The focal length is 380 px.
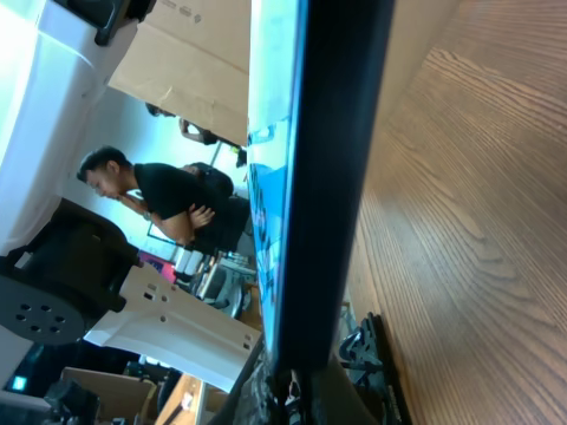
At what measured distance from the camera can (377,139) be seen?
0.831 meters

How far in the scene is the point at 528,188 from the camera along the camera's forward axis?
1.304 feet

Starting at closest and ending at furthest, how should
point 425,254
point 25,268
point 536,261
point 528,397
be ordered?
point 25,268 < point 528,397 < point 536,261 < point 425,254

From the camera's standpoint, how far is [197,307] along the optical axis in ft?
1.178

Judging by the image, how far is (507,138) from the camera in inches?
18.00

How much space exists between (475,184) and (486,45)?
253 mm

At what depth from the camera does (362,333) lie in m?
0.558

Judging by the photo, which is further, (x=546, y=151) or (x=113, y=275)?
(x=546, y=151)

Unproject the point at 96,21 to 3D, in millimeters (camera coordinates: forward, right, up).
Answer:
(196, -94, 96)

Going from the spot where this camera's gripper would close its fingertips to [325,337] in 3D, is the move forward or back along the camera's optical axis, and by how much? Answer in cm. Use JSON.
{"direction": "back", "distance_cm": 3.6}

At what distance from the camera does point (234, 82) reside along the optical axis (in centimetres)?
82.8

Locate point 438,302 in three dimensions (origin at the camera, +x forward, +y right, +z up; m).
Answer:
(0.462, 0.192, -0.111)

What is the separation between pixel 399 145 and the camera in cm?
71.8

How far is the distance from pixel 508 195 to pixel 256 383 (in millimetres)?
442

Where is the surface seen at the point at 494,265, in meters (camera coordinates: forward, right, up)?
(0.403, 0.230, -0.057)

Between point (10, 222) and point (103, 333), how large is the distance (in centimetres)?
11.2

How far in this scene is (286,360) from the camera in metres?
0.062

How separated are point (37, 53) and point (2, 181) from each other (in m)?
0.085

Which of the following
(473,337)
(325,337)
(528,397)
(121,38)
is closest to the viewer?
(325,337)

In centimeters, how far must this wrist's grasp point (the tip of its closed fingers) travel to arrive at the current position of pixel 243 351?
28.8

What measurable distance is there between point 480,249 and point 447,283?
2.38 inches

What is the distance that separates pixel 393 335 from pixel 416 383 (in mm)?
82

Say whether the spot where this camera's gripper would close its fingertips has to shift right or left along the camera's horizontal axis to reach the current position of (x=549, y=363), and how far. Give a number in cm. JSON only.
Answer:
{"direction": "right", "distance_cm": 21.9}

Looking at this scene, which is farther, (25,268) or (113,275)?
(113,275)

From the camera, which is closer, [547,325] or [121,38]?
[121,38]

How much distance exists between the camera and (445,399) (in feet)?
1.298

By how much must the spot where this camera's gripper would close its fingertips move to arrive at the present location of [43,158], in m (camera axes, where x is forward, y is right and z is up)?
(0.140, -0.148, 0.067)
